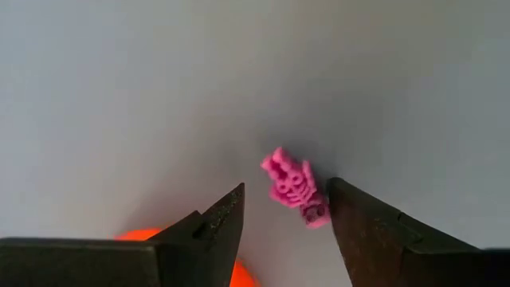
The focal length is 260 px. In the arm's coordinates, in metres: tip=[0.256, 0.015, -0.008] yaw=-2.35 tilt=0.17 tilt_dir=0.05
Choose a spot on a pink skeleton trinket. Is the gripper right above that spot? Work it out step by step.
Pink skeleton trinket: at (294, 189)
Going straight down, the gripper lands at: (281, 191)
Error right in the picture ≈ 0.005 m
Error up in the picture ≈ 0.004 m
Picture right, in the arm's axes = (cos(yaw), sin(yaw)) = (cos(-2.35), sin(-2.35)) = (-0.703, -0.711)
Picture up, in the arm's axes = (-sin(yaw), cos(yaw)) = (0.711, -0.703)
Move = error right × picture right + error up × picture up = 0.005 × (-0.703, -0.711) + 0.004 × (0.711, -0.703) = (-0.001, -0.006) m
Target = tip + move = (0.256, 0.015) + (-0.001, -0.006) = (0.255, 0.009) m
Length of the move = √((-0.001)² + (-0.006)²) = 0.006 m
Lined up (within 0.02 m)? 0.006 < 0.02, so yes
